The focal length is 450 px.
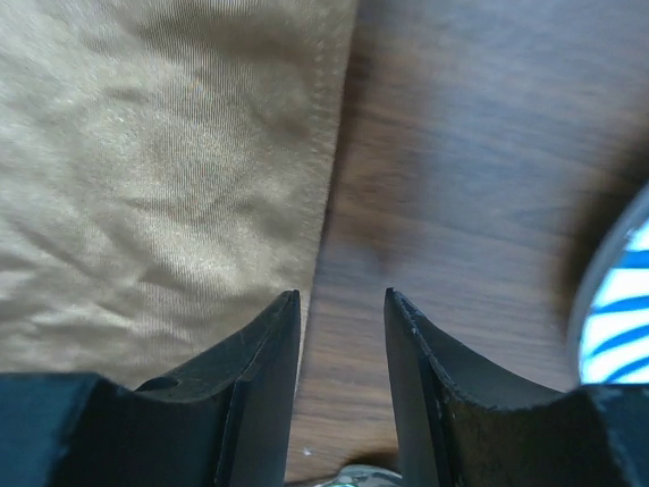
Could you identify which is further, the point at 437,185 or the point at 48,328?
the point at 48,328

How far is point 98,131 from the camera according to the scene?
132mm

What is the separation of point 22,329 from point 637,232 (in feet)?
0.748

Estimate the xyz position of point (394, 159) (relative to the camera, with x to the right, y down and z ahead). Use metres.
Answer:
(0.021, -0.025, 0.132)

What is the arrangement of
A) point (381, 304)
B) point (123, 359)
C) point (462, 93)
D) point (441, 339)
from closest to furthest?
1. point (441, 339)
2. point (462, 93)
3. point (381, 304)
4. point (123, 359)

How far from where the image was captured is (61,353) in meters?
0.196

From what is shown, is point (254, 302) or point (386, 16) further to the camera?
point (254, 302)

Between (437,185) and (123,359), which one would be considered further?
(123,359)

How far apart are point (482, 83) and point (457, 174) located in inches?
1.08

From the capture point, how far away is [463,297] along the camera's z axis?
0.539ft

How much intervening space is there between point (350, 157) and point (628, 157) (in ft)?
0.269

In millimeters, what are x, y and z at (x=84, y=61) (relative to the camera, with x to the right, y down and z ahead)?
(-63, -48, 120)

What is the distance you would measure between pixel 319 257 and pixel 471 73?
0.249ft

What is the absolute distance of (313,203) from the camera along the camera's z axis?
0.143 m

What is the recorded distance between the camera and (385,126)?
126 millimetres

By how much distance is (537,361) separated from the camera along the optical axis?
0.185 meters

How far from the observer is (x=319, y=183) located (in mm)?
138

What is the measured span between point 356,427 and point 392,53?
177 mm

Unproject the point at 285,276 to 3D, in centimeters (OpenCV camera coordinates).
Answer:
(-1.4, 1.2, 16.2)

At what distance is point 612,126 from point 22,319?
221mm

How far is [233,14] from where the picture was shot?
11.0 cm

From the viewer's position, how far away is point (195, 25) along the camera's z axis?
11.3 cm

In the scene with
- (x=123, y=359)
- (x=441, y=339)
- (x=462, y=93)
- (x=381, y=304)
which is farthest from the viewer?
(x=123, y=359)
